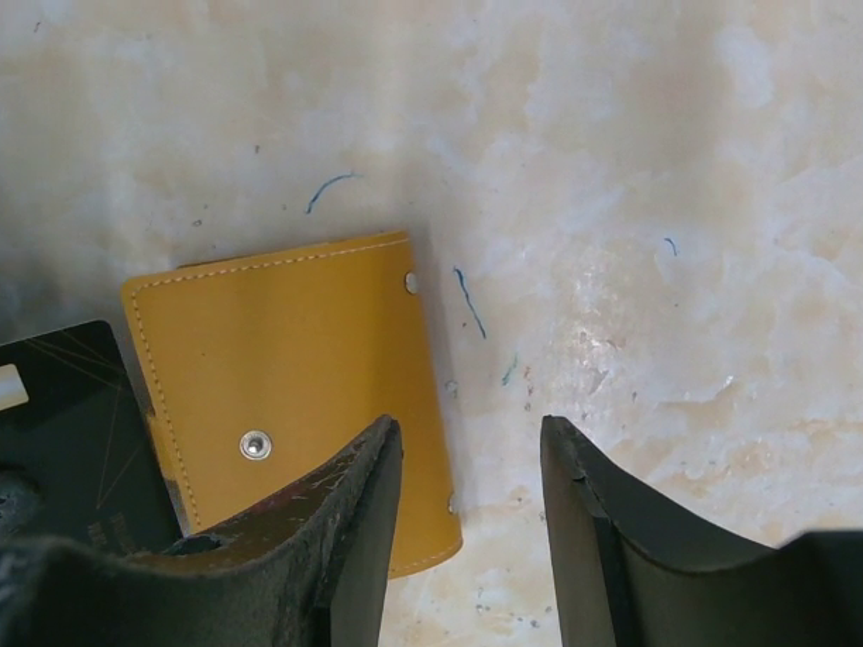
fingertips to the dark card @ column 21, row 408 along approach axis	0.8 centimetres.
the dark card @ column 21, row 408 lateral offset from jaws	11.7 centimetres to the left.
